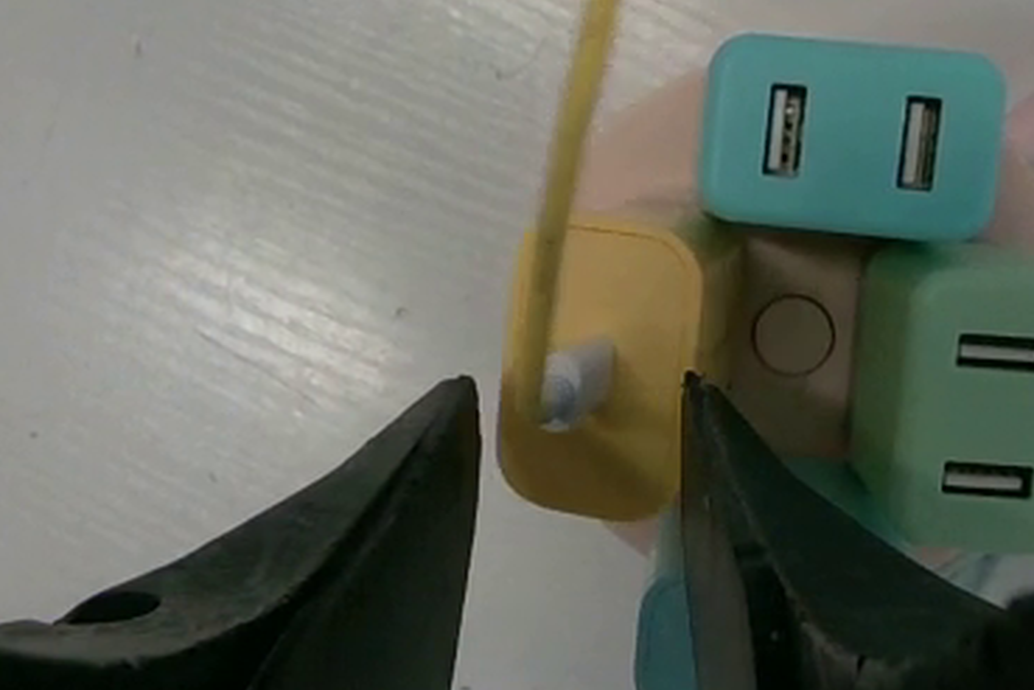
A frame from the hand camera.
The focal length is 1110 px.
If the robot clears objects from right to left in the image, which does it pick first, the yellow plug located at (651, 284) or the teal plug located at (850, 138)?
The teal plug

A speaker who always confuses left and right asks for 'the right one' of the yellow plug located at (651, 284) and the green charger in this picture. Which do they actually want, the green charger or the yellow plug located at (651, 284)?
The yellow plug

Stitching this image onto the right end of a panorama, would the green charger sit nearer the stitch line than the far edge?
No

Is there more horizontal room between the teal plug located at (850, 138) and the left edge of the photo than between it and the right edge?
Yes

